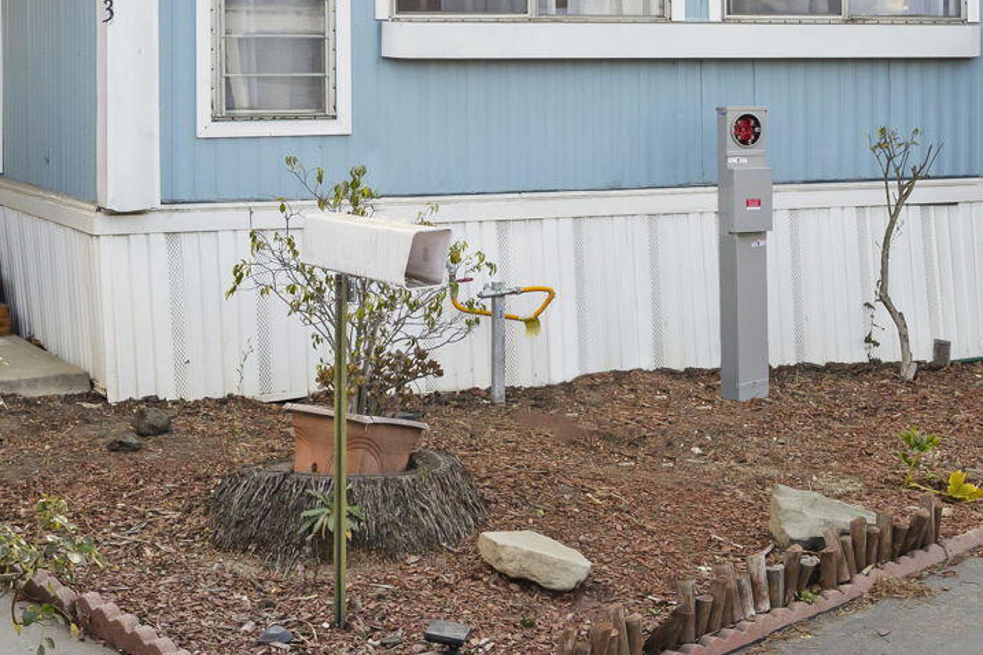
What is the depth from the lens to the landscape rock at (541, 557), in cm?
561.7
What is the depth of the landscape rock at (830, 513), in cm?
623.4
